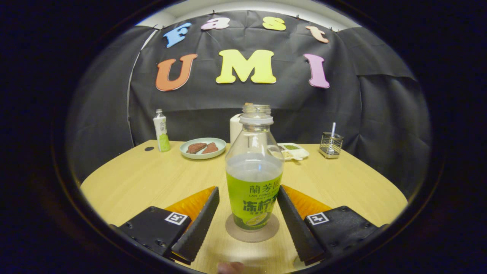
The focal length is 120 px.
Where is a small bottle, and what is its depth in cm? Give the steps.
Position in the image: (254, 159)
Opposite edges: (226, 169), (283, 165)
Span in the image = sqrt((283 - 226)^2 + (169 - 165)^2) = 57 px
True span: about 5.6 cm
Depth = focal length * true span / span in the image = 120 * 5.6 / 57 = 11.8 cm
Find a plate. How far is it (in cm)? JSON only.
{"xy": [220, 143], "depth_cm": 57.6}
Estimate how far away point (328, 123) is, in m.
0.672
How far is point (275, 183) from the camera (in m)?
0.113
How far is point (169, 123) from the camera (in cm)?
65.6
